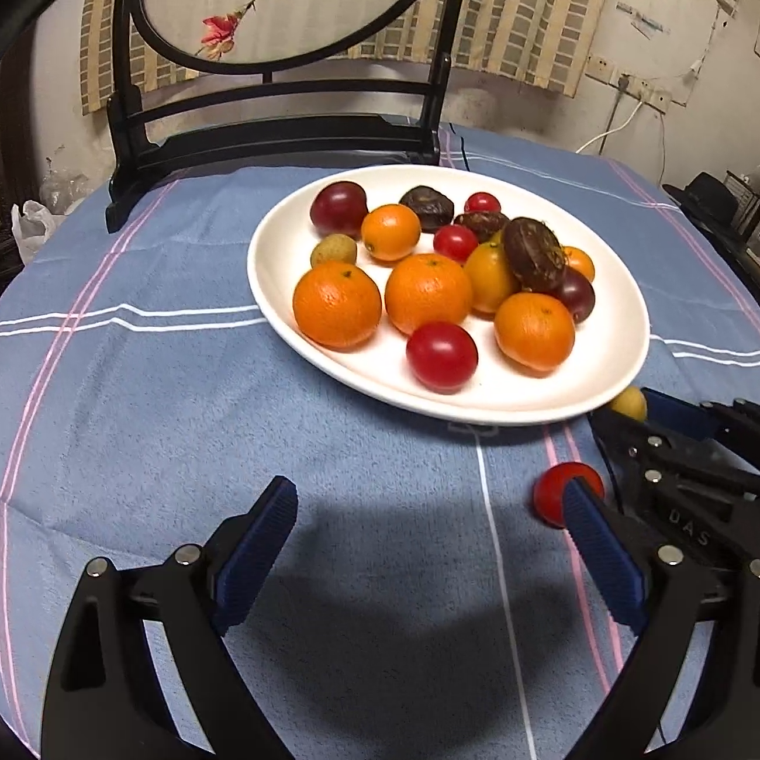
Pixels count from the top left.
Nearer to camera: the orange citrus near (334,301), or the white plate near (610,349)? The orange citrus.
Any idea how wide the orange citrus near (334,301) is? 1.6 in.
